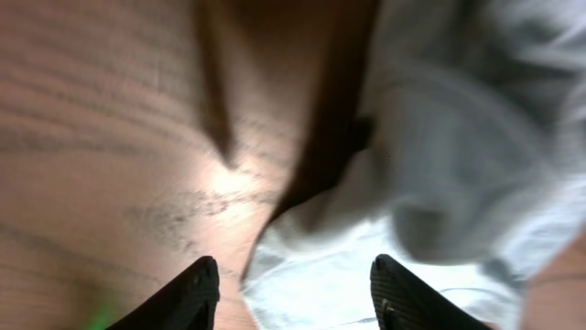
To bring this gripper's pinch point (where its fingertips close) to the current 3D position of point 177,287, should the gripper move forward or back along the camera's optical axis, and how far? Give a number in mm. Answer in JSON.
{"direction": "back", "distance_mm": 24}

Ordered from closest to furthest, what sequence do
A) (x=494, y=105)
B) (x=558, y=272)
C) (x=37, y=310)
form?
(x=494, y=105) < (x=37, y=310) < (x=558, y=272)

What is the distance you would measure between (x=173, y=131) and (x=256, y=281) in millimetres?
89

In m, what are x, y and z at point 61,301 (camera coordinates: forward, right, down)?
(0.147, -0.117, 0.068)

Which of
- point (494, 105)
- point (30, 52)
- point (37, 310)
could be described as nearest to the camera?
point (30, 52)

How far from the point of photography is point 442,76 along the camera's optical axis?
0.105 meters

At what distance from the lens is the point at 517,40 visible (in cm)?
9.9

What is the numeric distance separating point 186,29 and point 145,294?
0.132 m

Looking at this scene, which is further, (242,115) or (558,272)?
(558,272)

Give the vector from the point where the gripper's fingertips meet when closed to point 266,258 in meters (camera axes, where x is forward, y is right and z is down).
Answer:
(0.050, -0.013, 0.012)

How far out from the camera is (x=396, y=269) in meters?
0.079

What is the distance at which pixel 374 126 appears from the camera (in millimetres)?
113

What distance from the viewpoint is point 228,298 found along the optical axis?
6.29 inches

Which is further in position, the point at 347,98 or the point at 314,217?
the point at 314,217

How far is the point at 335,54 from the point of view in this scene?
0.323 ft

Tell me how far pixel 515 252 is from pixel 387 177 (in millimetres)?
105

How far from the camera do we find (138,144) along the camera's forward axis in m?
0.107

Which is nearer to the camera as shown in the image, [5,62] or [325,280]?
[5,62]

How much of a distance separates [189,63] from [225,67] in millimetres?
11

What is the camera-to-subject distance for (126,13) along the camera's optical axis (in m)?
0.085

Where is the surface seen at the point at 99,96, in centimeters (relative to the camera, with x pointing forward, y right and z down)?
(9.7, -6.4, -2.2)

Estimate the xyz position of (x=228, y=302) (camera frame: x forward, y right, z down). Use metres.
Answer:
(0.162, -0.037, 0.075)

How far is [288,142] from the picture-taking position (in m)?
0.114

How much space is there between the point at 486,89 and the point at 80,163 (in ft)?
0.500

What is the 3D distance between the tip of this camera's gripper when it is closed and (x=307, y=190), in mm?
40

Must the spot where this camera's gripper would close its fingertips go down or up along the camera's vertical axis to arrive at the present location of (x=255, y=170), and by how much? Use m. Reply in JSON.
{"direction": "up", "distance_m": 0.031}

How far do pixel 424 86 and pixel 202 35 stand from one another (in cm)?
7.7
